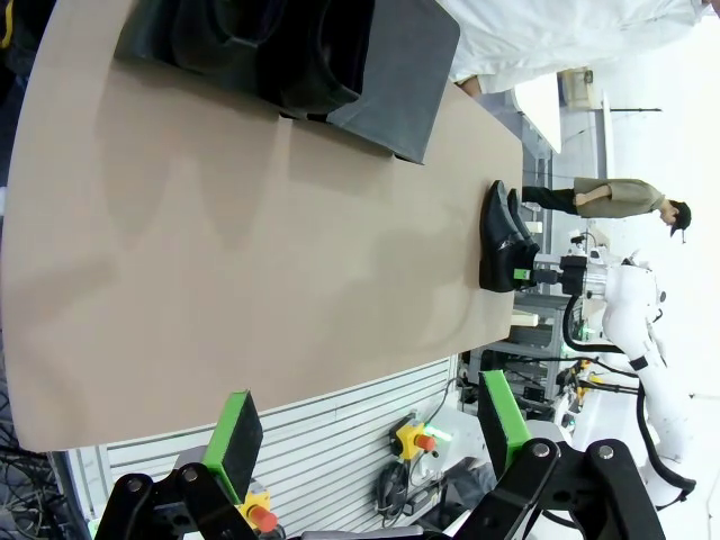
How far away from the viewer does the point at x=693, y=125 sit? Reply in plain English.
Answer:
The camera is separated from the point at x=693, y=125 by 296.1 centimetres.
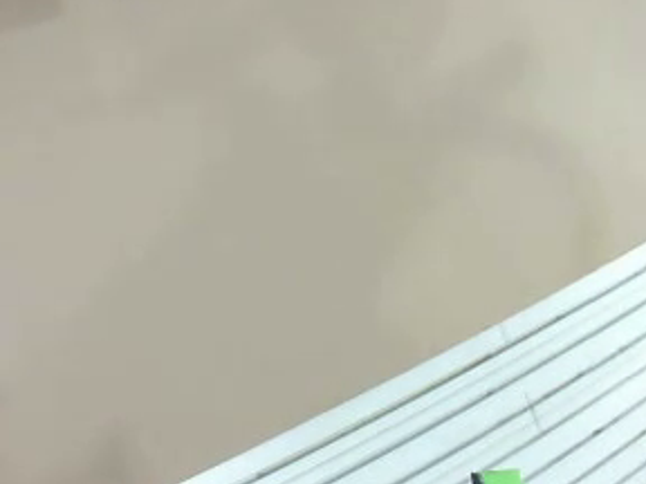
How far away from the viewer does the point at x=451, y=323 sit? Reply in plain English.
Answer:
The camera is separated from the point at x=451, y=323 by 55.7 centimetres.
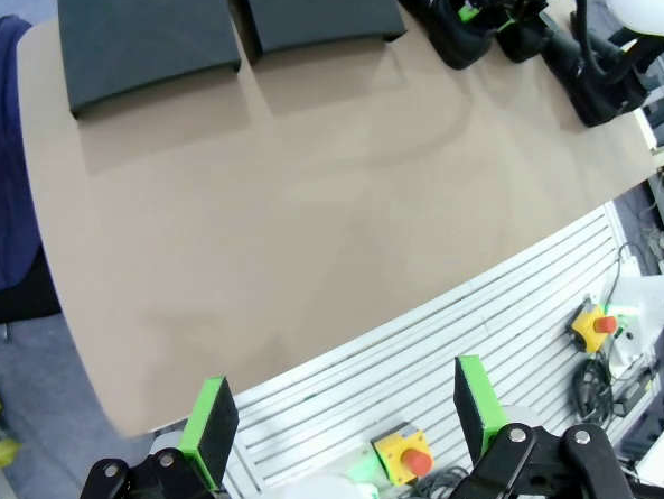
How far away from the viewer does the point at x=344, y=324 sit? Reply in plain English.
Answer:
The camera is separated from the point at x=344, y=324 by 49.6 centimetres.
